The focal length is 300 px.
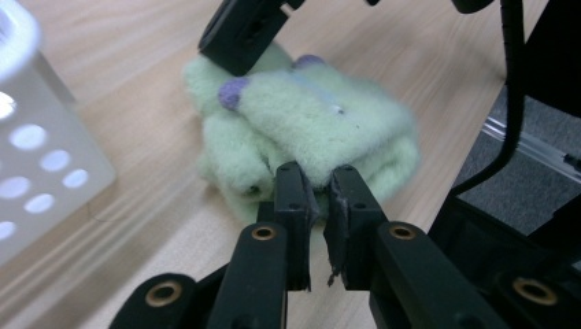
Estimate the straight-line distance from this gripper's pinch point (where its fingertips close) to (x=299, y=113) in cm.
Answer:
2.8

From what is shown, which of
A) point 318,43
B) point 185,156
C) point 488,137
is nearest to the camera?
point 185,156

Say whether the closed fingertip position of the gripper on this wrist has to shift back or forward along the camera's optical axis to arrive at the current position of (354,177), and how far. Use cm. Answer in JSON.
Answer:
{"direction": "back", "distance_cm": 2.5}

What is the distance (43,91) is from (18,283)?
8.4 centimetres

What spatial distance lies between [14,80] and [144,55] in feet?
0.407

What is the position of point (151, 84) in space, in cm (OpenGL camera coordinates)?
(-8.5, 4.9, -18.2)

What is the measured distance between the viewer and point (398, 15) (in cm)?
24.8

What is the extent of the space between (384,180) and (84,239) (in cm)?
13.0

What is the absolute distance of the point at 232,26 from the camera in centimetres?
11.6

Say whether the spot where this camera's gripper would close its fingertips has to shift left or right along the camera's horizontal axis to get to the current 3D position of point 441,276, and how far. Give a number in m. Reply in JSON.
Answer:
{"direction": "right", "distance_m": 0.017}

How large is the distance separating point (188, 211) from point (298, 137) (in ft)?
0.241

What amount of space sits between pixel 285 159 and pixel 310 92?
0.122 feet

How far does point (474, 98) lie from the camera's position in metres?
0.203

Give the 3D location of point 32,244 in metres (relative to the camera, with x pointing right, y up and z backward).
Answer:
(-0.109, -0.034, -0.125)

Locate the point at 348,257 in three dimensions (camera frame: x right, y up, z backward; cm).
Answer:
(1.5, -2.3, -7.4)

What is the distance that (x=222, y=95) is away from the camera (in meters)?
0.129

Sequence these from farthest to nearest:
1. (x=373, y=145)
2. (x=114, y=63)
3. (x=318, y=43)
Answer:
1. (x=318, y=43)
2. (x=114, y=63)
3. (x=373, y=145)

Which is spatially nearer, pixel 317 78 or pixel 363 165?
pixel 363 165

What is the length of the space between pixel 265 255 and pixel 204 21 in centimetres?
21.0

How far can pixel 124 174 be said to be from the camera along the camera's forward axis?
0.487ft

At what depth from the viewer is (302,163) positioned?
3.77 inches

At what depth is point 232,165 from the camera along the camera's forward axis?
11.6cm

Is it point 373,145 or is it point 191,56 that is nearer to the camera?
point 373,145

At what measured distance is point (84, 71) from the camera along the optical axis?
0.596ft

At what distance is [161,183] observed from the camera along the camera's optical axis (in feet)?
0.486

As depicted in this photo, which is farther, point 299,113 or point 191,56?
point 191,56

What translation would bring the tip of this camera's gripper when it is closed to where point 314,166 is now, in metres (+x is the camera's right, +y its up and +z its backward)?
(-0.003, 0.006, 0.019)
